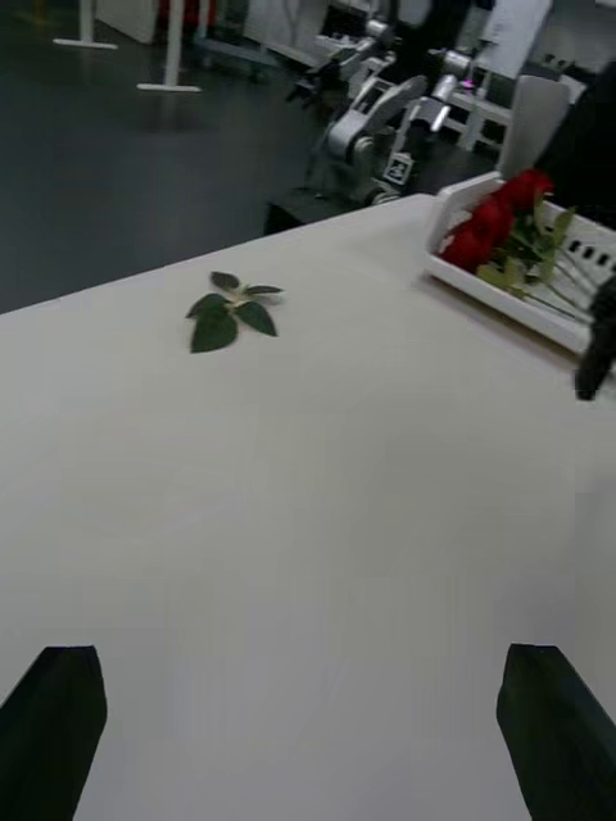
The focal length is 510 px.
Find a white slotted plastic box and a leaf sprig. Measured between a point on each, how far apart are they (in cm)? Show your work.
White slotted plastic box: pixel (596, 249), depth ≈ 82.9 cm
Leaf sprig: pixel (214, 321), depth ≈ 52.1 cm
Difference across the image ≈ 60.3 cm
Depth difference = 82.9 - 52.1 = 30.8 cm
Distance = √(difference across the image² + depth difference²) = √(60.3² + 30.8²) = 67.7 cm
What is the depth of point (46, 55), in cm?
396.2
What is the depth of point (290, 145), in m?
3.887
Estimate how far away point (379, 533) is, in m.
0.385
